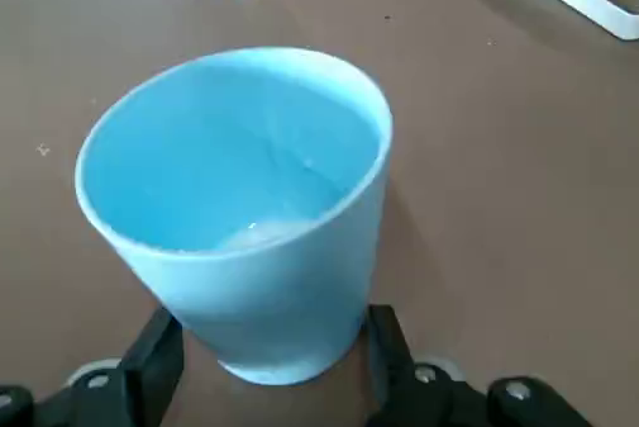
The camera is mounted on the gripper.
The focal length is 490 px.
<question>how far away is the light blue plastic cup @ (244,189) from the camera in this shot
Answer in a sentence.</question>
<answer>It's roughly 0.170 meters from the lens.</answer>
